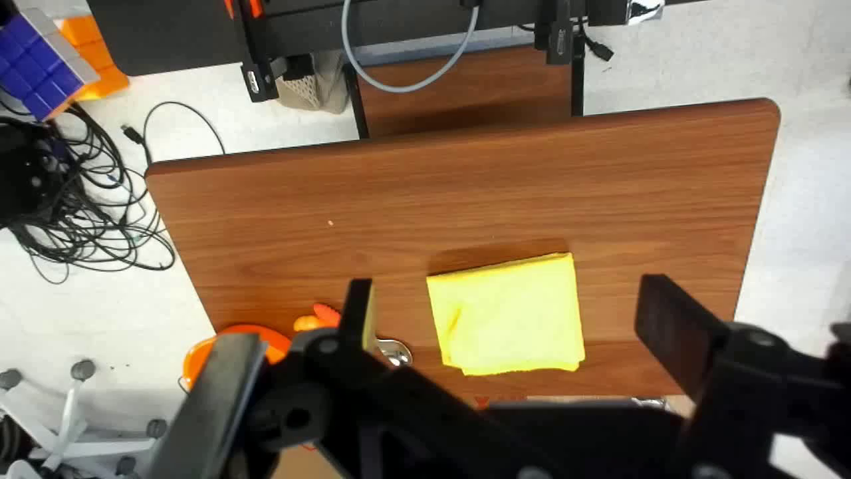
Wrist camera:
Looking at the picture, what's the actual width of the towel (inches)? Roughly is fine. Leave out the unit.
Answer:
6
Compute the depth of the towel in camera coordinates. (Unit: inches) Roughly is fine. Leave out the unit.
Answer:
20
